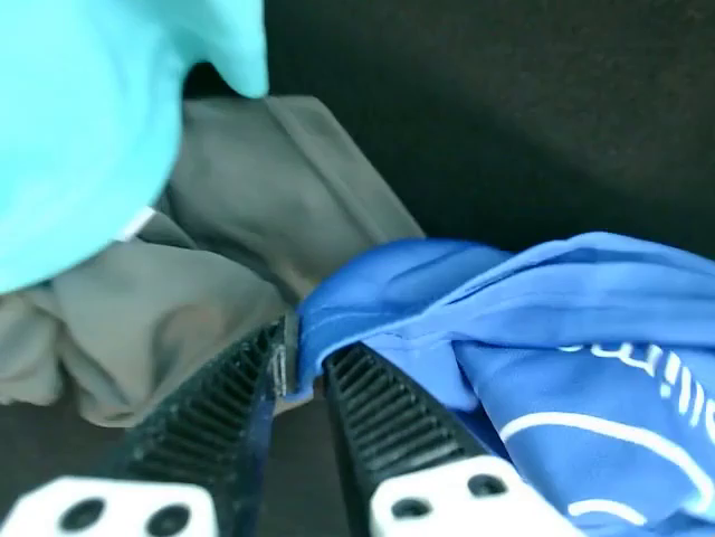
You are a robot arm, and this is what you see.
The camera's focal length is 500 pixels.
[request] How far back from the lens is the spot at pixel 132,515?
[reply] ~6.9 centimetres
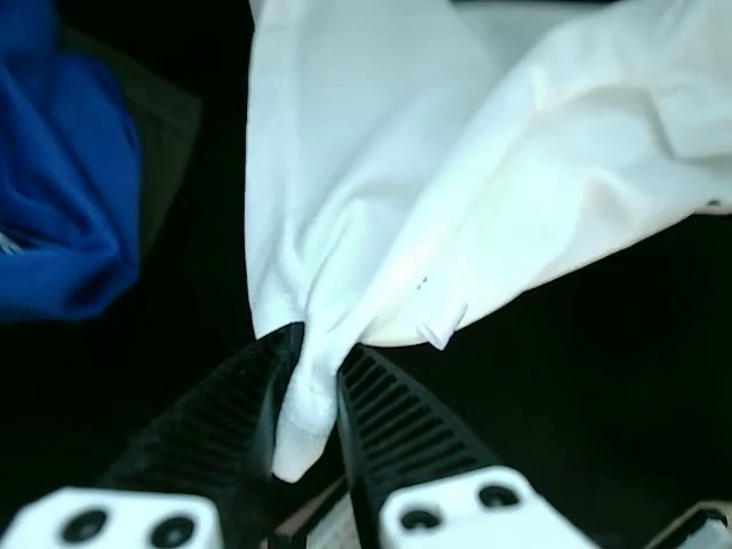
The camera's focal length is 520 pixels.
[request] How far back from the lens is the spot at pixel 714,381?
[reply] ~28.9 centimetres
